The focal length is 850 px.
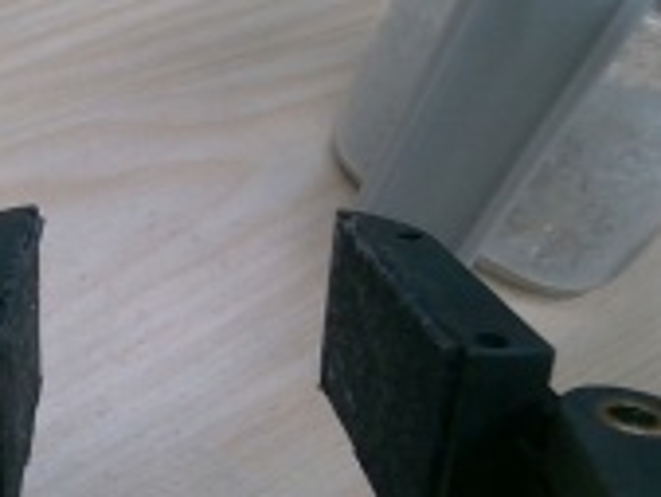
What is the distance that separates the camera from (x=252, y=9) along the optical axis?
9.46 inches

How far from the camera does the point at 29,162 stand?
0.595 ft

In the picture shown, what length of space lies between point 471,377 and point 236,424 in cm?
8.3

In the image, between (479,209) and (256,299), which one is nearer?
(479,209)

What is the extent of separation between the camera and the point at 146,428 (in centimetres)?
14.9

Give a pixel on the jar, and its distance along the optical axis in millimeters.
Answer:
(592, 64), 130 millimeters

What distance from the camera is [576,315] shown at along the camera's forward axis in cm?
20.0

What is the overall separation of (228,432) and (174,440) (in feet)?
0.03

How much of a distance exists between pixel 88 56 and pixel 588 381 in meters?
0.14

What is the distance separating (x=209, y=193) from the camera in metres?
0.19

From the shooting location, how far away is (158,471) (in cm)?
14.5

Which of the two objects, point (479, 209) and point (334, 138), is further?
point (334, 138)

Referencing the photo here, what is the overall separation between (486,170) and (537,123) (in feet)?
0.04

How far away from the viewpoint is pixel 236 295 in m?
0.17

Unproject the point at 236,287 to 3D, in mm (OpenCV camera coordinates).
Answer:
(-20, 8, 176)

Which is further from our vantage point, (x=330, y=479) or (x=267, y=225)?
(x=267, y=225)

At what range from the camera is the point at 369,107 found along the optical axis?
0.19 m

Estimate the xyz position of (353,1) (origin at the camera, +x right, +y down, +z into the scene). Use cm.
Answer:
(0.5, -7.1, 25.6)
